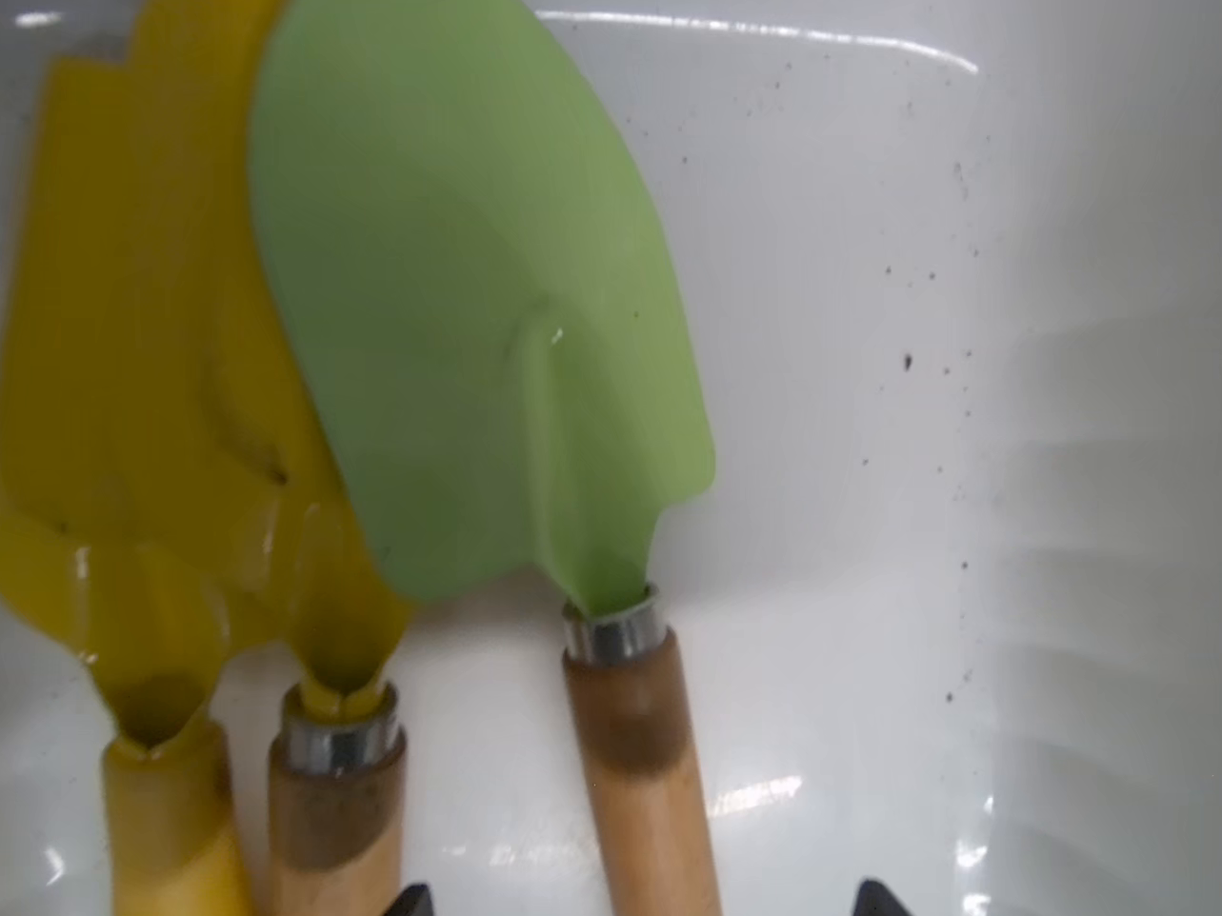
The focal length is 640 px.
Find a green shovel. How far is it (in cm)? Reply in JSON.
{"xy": [476, 330], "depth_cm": 10.0}
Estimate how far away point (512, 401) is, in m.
0.102
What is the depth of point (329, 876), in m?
0.104
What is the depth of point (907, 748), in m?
0.154
